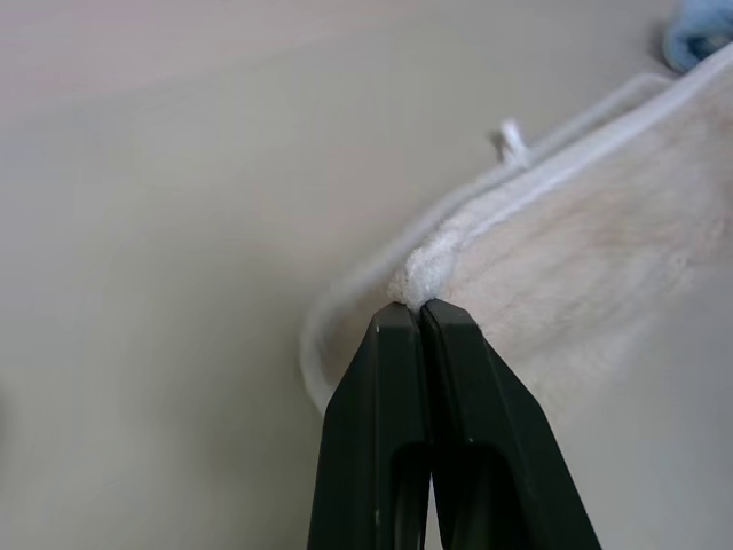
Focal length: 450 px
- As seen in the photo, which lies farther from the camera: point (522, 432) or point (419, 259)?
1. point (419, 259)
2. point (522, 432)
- 1.
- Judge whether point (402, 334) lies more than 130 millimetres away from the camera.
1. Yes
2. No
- 2.
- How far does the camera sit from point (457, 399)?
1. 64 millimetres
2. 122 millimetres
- 1.
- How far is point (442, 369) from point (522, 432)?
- 14 millimetres
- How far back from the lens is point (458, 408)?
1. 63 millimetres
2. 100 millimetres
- 1.
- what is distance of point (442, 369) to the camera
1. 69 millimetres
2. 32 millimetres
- 1.
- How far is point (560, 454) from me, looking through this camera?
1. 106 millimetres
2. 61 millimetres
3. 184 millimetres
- 2.
